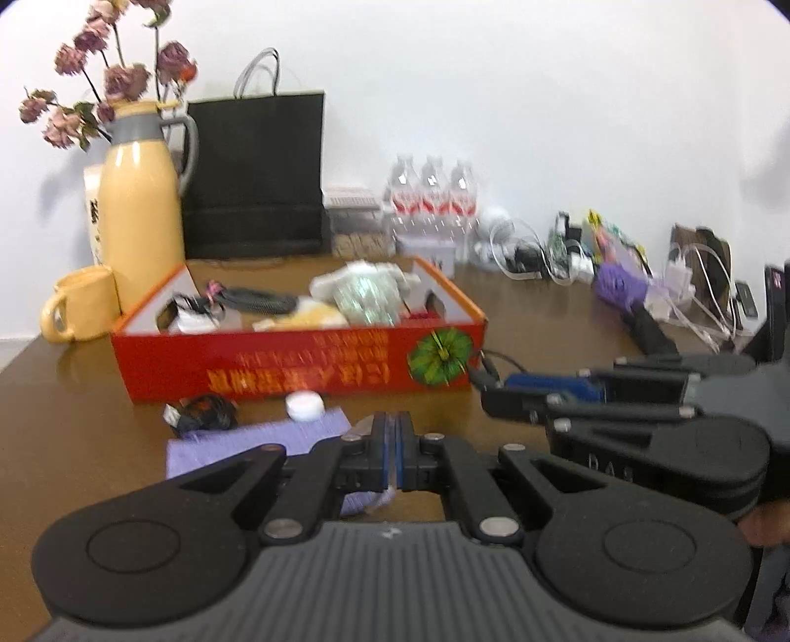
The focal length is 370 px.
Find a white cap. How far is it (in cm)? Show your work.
Location: (305, 405)
Opposite edges: (286, 408), (324, 404)
Apparent size = √((324 - 286)² + (408 - 404)²) = 38 px
Real size ≈ 3.1 cm
Distance = focal length · real size / apparent size = 370 · 3.1 / 38 = 30.2 cm
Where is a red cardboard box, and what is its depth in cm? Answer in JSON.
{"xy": [296, 376], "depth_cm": 29.4}
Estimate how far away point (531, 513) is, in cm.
7.0
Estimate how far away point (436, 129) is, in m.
0.685
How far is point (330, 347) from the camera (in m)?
0.288
